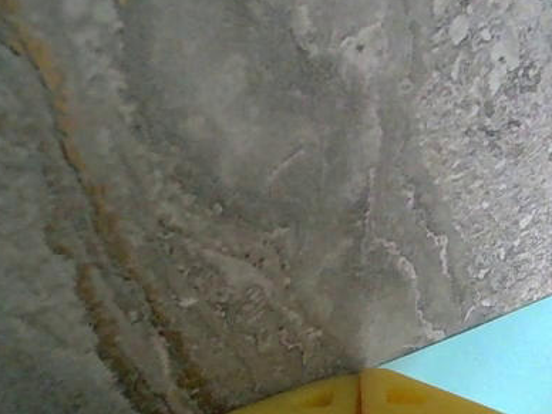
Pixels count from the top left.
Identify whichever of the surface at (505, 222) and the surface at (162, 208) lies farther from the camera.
The surface at (505, 222)

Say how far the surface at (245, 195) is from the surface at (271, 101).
Approximately 12 mm

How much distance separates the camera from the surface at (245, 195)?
Approximately 67 mm

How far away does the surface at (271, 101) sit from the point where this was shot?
Approximately 64 mm

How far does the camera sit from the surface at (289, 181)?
Approximately 70 mm

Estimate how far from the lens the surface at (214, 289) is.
Approximately 70 mm

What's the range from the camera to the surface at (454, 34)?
Approximately 76 mm

